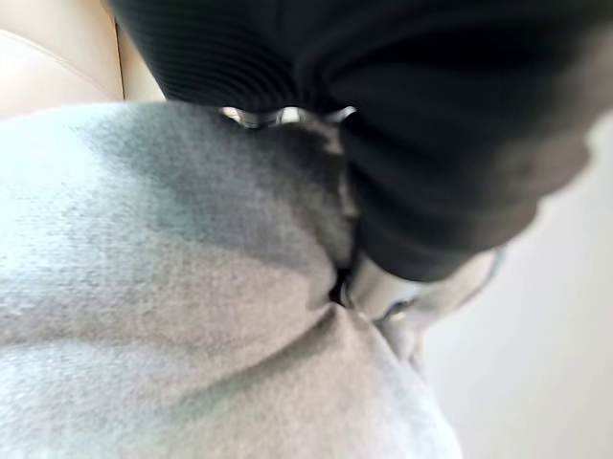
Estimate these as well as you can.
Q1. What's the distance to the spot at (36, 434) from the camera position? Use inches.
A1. approximately 2.6 in

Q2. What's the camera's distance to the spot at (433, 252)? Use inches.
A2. approximately 2.7 in

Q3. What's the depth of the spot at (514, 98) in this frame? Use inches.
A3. approximately 1.8 in

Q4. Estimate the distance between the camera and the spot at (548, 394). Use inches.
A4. approximately 18.2 in

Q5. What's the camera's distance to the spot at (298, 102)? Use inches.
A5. approximately 3.1 in

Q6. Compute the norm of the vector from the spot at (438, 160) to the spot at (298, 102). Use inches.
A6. approximately 1.7 in

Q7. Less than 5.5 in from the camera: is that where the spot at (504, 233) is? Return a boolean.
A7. true

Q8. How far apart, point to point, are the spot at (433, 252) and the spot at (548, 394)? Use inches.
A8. approximately 22.2 in

